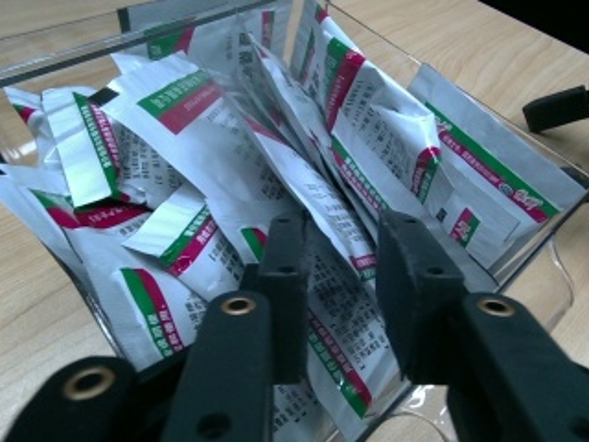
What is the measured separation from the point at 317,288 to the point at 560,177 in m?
0.08

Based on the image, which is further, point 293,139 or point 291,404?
point 293,139

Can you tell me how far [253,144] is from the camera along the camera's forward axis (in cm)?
14.7

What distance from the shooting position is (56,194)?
4.20 inches

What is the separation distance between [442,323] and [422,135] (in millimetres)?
71

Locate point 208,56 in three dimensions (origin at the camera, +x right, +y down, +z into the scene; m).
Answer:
(-0.039, -0.075, 0.181)

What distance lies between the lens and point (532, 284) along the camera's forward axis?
0.22 m

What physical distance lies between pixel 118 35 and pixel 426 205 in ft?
0.42

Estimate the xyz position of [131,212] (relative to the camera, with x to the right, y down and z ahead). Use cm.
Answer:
(-5.0, -0.3, 12.4)

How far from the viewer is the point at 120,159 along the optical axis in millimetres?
127

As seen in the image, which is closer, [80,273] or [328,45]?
[80,273]

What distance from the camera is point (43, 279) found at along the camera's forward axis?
0.642 ft

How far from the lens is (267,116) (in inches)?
6.27

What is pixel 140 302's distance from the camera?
0.09 meters

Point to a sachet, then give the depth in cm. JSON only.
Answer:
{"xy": [332, 323], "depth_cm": 11.0}

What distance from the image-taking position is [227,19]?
174 millimetres

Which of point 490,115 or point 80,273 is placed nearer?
point 80,273

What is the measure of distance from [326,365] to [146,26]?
141 millimetres
